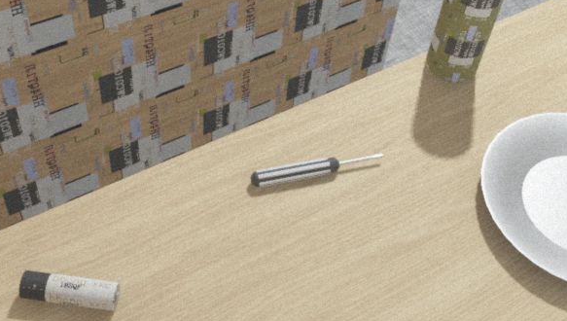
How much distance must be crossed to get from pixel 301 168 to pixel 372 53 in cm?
78.4

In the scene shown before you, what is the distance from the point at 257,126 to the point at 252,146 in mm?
24

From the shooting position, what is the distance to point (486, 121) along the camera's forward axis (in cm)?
77.7

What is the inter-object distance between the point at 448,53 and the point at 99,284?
38.9cm

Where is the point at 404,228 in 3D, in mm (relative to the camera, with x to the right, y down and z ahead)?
(104, 58, 692)

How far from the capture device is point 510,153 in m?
0.737

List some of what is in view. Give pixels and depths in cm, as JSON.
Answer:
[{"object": "can", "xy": [469, 13], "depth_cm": 72.9}, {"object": "screwdriver", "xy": [301, 170], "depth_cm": 70.5}, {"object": "battery", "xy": [69, 290], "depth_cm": 61.1}]

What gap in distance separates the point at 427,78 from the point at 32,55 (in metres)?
0.506

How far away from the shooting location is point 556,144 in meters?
0.754

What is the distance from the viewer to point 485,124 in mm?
774

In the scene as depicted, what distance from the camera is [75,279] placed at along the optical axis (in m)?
0.617

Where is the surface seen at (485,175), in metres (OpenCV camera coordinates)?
(0.179, 0.013, 0.711)

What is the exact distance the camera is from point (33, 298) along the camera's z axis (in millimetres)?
615

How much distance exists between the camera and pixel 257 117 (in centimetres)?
139.4

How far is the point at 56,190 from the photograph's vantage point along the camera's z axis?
124.0cm
